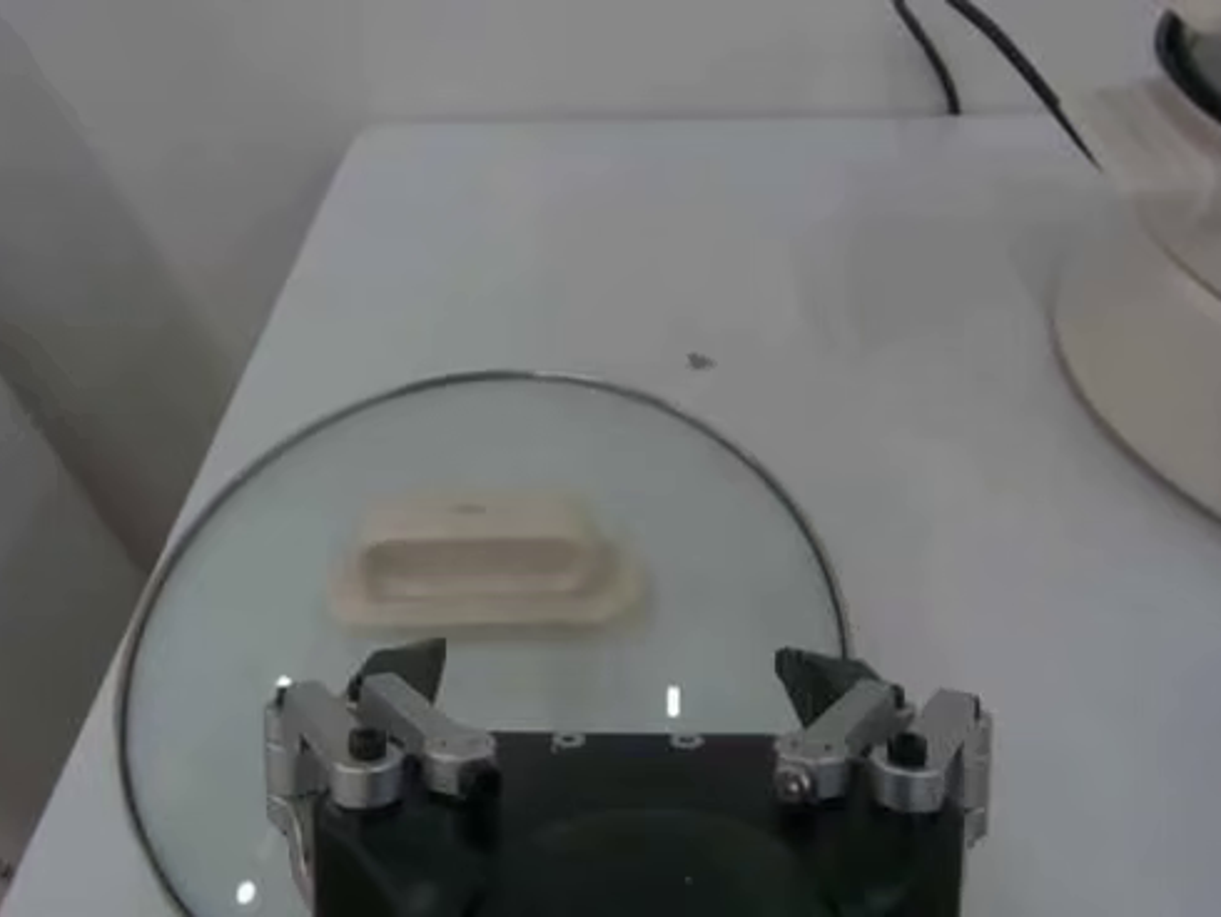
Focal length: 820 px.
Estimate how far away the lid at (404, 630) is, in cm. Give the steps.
Actual span ~ 28.3 cm
Edges: (118, 739), (777, 489)
Span in pixels = sqrt((777 - 118)**2 + (739 - 489)**2) = 705 px
Depth = focal length * actual span / span in pixels = 820 * 28.3 / 705 = 32.9 cm
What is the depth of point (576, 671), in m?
0.315
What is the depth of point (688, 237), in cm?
52.0
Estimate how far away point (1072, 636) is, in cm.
32.5
